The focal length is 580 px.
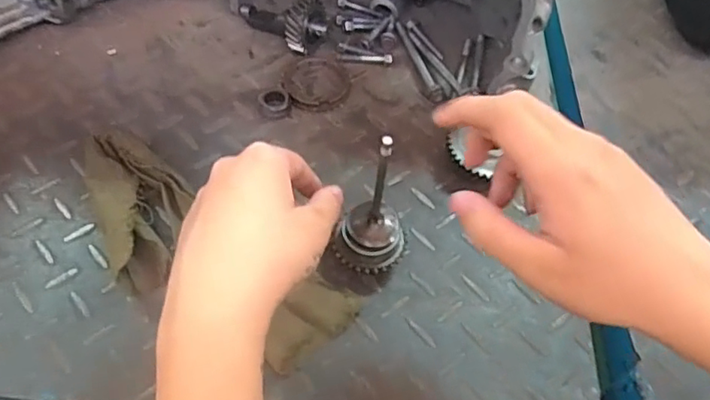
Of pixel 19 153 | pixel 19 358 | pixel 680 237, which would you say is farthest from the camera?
pixel 19 153

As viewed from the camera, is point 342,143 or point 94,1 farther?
point 94,1

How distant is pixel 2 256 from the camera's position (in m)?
0.42

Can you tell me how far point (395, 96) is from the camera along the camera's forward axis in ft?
1.73

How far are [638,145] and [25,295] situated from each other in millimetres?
507

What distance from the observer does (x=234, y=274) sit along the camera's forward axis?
26.9 centimetres

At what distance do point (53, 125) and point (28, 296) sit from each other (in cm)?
15.7

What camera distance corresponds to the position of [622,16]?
62.0 cm

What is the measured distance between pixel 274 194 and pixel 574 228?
0.15 m

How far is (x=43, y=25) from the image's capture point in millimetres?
547

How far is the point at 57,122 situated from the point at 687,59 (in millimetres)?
602

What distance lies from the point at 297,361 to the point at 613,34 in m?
0.47

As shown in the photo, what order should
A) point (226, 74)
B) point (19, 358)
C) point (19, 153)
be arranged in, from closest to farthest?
point (19, 358) < point (19, 153) < point (226, 74)

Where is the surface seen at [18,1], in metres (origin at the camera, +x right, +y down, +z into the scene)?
(-0.307, -0.181, 0.526)

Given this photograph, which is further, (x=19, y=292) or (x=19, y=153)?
(x=19, y=153)

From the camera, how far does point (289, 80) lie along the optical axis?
529mm

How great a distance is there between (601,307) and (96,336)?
1.043ft

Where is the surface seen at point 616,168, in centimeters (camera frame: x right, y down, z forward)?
(12.1, -1.4, 26.7)

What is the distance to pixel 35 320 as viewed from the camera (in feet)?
1.29

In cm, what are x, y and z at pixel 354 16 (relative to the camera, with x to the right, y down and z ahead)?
(0.0, -18.5, 57.9)

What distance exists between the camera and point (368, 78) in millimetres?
534

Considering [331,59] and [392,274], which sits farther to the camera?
[331,59]

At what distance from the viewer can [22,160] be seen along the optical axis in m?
0.47
